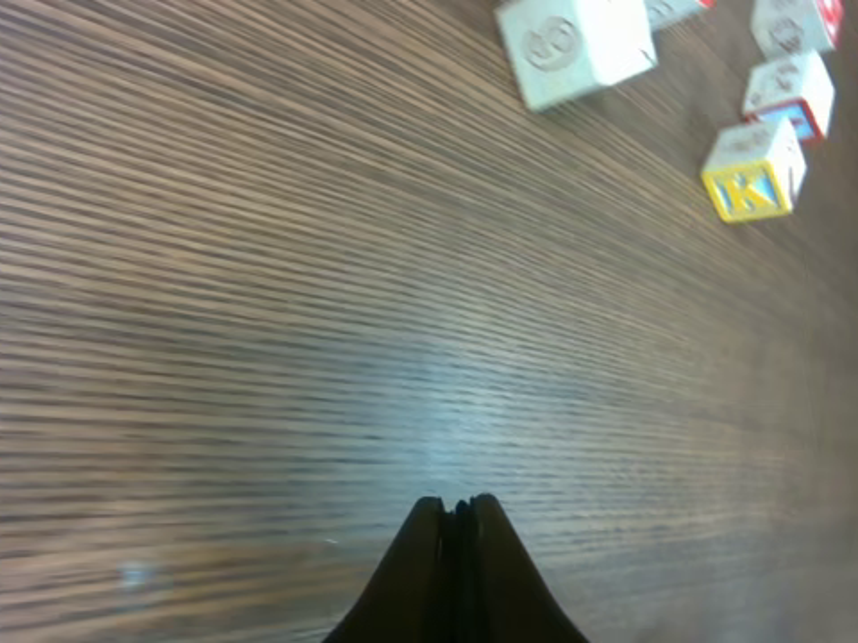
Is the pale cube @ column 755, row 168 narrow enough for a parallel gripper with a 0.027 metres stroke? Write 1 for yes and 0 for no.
0
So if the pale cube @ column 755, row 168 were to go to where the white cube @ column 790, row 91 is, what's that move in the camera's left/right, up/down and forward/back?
right 0.028 metres, up 0.041 metres, forward 0.022 metres
